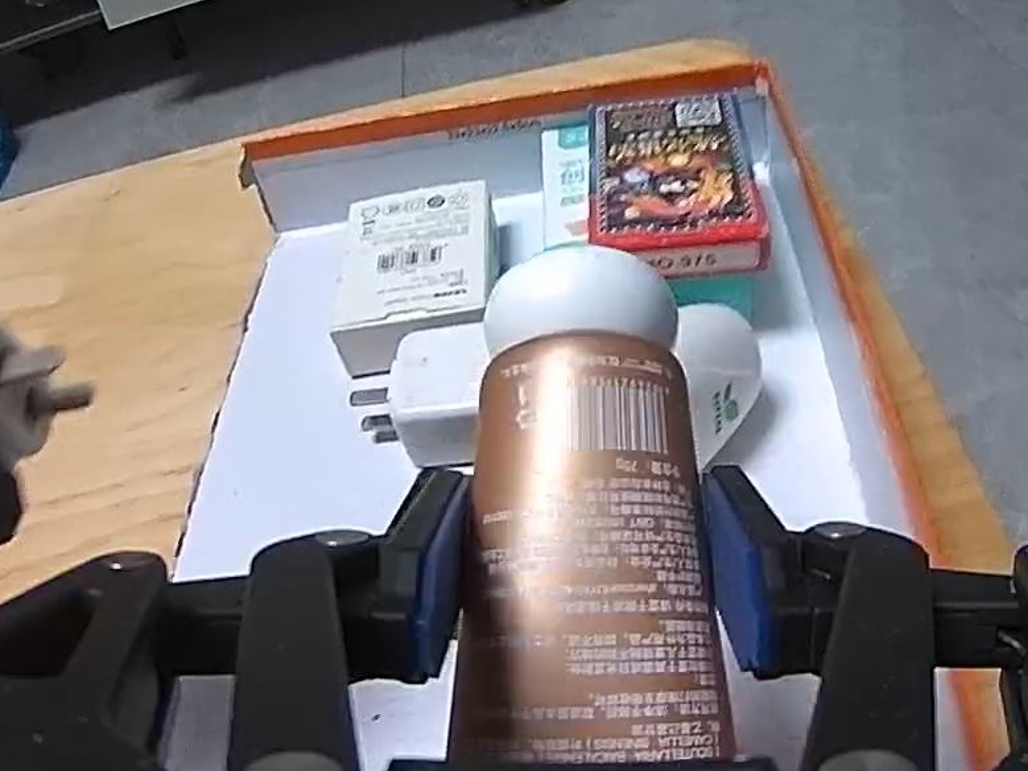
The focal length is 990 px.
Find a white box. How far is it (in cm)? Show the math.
Location: (424, 251)
Edge pixels: (337, 290), (498, 263)
Span in pixels = √((498 - 337)² + (290 - 263)²) = 163 px
True span ≈ 6.0 cm
Distance from the camera = focal length × true span / span in pixels = 990 × 6.0 / 163 = 36.4 cm
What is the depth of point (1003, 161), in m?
1.013
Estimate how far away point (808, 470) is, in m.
0.290
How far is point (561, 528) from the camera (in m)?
0.121
